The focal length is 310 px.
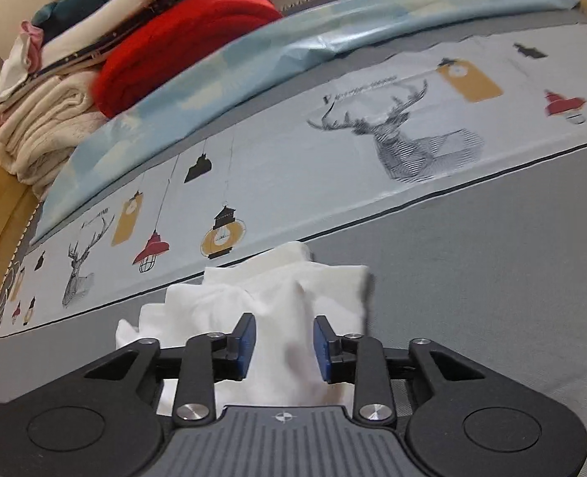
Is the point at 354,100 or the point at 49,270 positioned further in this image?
the point at 49,270

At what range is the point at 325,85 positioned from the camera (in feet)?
1.60

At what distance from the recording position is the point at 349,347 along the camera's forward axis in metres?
0.10

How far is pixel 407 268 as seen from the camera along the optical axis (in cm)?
24.7

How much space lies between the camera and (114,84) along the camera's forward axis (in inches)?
26.89

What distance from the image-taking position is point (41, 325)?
1.581 feet

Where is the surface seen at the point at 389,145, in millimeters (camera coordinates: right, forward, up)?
(112, 339, 109)

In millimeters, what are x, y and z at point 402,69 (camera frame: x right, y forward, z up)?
(175, 425, 272)

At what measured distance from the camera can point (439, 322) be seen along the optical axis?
0.21 meters

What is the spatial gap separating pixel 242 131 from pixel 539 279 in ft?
1.57

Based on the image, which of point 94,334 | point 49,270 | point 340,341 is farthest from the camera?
point 49,270

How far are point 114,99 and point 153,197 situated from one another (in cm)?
46.6

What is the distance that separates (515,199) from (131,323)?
1.498ft

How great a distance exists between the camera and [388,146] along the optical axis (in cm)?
33.9

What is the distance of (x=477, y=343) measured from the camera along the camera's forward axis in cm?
18.6

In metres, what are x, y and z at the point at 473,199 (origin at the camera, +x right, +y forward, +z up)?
(0.167, 0.253, 0.038)

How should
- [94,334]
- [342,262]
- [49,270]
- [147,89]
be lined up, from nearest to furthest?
[342,262]
[94,334]
[49,270]
[147,89]

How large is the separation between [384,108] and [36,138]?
1.10 meters

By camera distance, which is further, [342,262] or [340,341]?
[342,262]

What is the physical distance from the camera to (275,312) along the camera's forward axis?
0.19 metres

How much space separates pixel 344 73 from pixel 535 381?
520 millimetres

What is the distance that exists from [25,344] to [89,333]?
0.33 m

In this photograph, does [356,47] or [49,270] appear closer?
[356,47]
